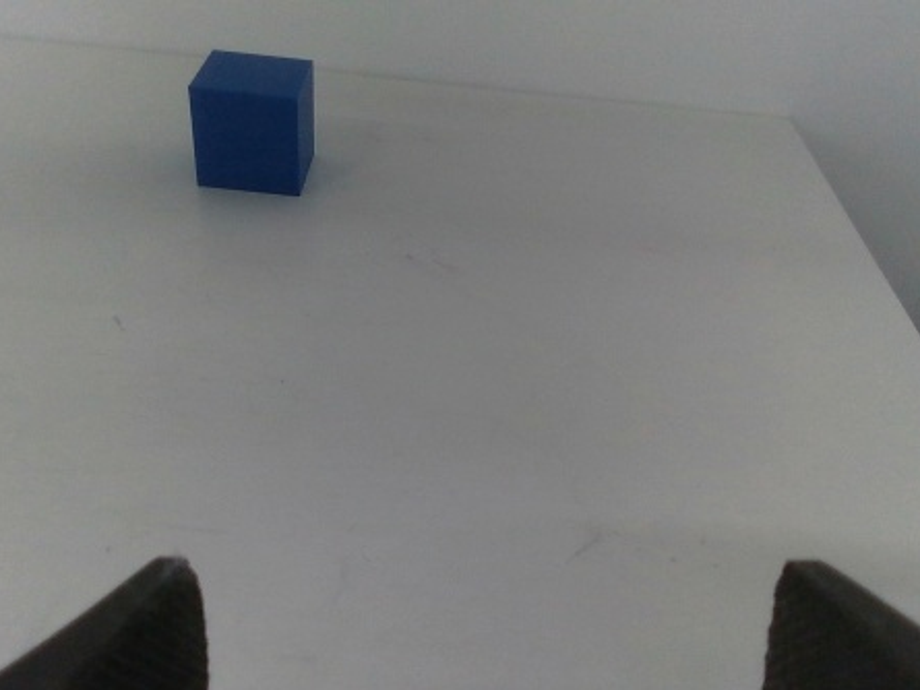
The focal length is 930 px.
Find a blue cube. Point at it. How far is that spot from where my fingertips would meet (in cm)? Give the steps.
Where the fingertips would meet: at (486, 628), depth ≈ 11.9 cm
Blue cube: at (249, 122), depth ≈ 44.9 cm
Ahead = object depth − fingertip depth = 44.9 − 11.9 = 33.0 cm
Right of the fingertips ≈ -9.3 cm
Down from the fingertips ≈ -15.4 cm
Straight-line distance = √(ahead² + right² + down²) = √(33.0² + (-9.3)² + (-15.4)²) = 37.6 cm
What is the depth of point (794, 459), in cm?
35.2
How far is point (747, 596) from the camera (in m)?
0.298
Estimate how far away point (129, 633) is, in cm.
9.4
